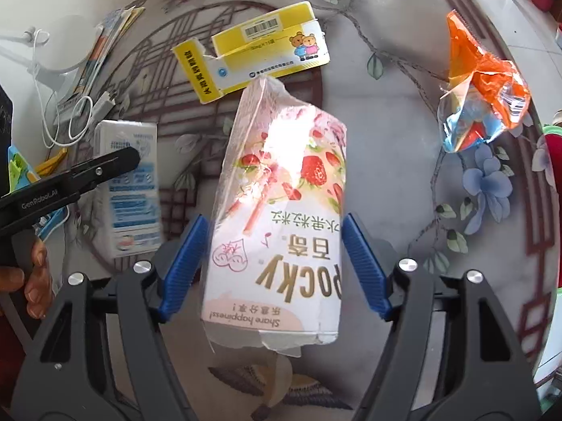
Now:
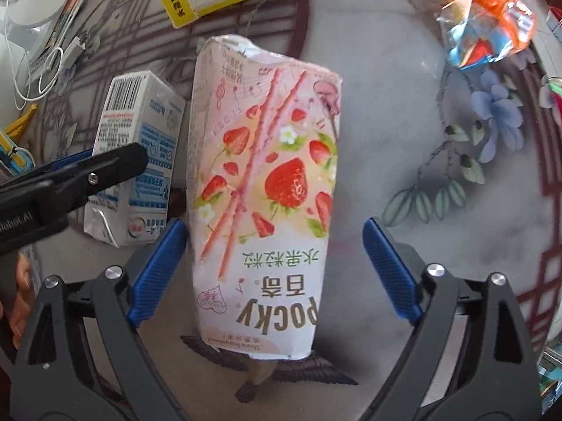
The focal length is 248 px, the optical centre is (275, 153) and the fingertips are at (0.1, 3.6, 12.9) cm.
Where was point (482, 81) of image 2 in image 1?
[475, 156]
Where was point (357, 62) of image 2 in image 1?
[363, 151]
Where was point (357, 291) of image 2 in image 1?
[354, 339]
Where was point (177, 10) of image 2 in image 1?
[203, 88]
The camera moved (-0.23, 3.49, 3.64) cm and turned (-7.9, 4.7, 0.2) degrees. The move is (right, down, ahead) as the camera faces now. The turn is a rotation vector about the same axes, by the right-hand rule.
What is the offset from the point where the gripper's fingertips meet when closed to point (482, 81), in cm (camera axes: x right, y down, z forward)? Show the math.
Match in image 1: (475, 156)
Lens distortion: too large to triangulate
Depth ≈ 13.1 cm
Right of the camera ≈ 15.5 cm
Down from the camera ≈ -5.4 cm
Offset = (right, down, depth) − fingertips = (15.5, -5.4, 13.1) − (0.1, 3.6, 12.9) = (15.4, -9.0, 0.2) cm
Between the fingers? no
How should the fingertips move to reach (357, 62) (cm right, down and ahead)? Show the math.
Match in image 1: (363, 151)
Lens distortion: too large to triangulate
Depth ≈ 15.9 cm
Right of the camera ≈ 5.8 cm
Down from the camera ≈ -6.4 cm
Offset = (right, down, depth) − fingertips = (5.8, -6.4, 15.9) − (0.1, 3.6, 12.9) = (5.7, -10.0, 3.0) cm
Between the fingers? no
